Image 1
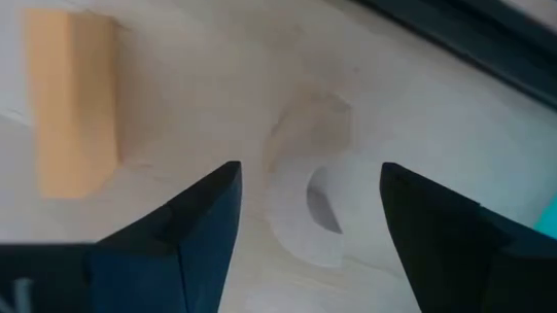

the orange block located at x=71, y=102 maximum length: 0.059 m
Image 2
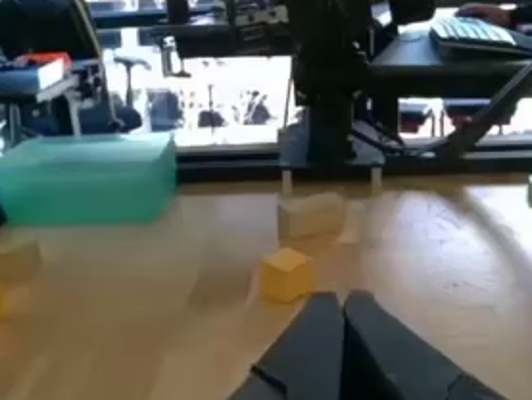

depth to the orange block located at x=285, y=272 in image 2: 0.480 m
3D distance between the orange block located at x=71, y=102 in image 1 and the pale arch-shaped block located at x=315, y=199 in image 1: 0.101 m
